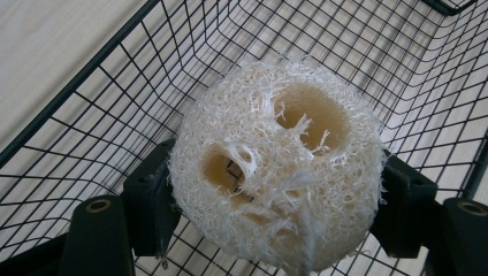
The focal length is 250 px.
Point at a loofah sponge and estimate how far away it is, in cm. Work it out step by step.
Pixel: (276, 161)
Opposite edges: (181, 129), (379, 194)
Apparent span = √((379 - 181)² + (194 - 129)²) = 208 px
Real span ≈ 5.9 cm
Depth = focal length · real span / apparent span = 250 · 5.9 / 208 = 7.1 cm
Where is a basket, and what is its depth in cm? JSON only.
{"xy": [408, 52], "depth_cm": 19.9}
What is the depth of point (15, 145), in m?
0.086
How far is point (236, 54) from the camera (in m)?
0.182
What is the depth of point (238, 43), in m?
0.184
